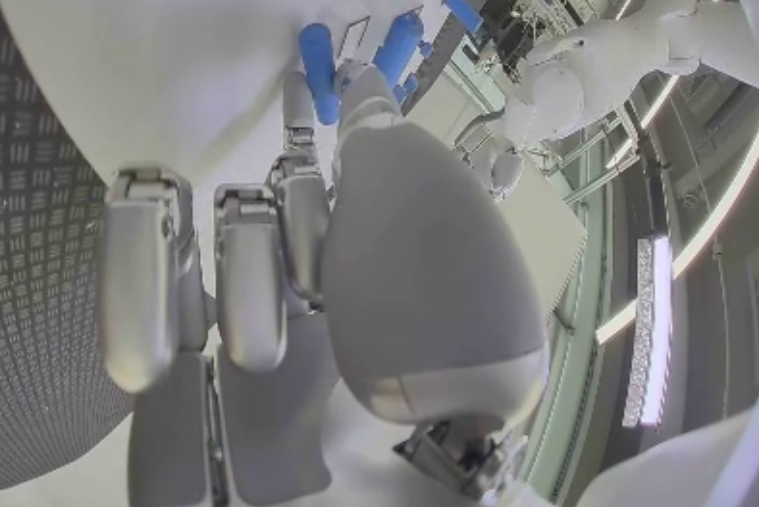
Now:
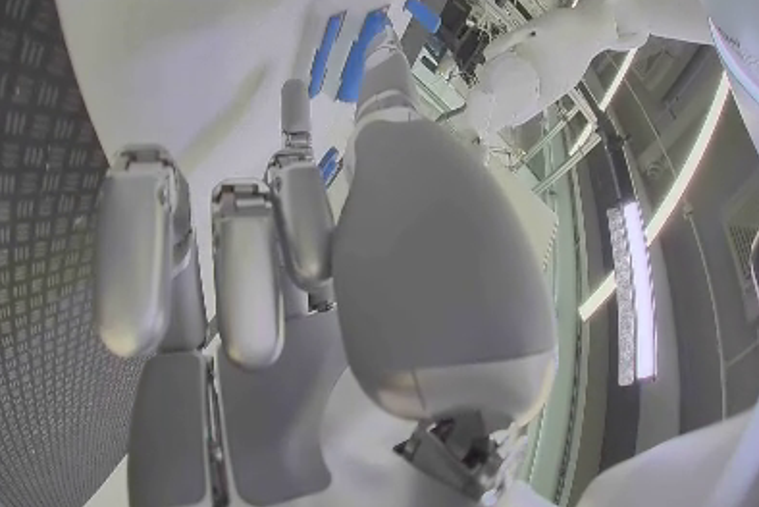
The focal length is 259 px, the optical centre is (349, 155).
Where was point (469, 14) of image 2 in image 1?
[514, 4]
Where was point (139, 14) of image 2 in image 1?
[132, 38]
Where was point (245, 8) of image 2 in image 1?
[254, 17]
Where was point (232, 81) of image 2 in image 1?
[243, 90]
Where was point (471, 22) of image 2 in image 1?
[516, 13]
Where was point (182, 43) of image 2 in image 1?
[183, 59]
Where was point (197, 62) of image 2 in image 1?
[202, 76]
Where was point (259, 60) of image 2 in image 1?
[274, 67]
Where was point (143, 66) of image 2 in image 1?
[142, 86]
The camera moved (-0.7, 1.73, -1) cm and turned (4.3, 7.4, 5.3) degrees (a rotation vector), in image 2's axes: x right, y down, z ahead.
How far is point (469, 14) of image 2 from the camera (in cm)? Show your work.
Match in image 1: (514, 4)
Lens distortion: too large to triangulate
Estimated depth ≈ 157.8 cm
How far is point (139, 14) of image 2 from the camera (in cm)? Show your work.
Match in image 1: (132, 38)
Lens distortion: too large to triangulate
Estimated depth ≈ 5.8 cm
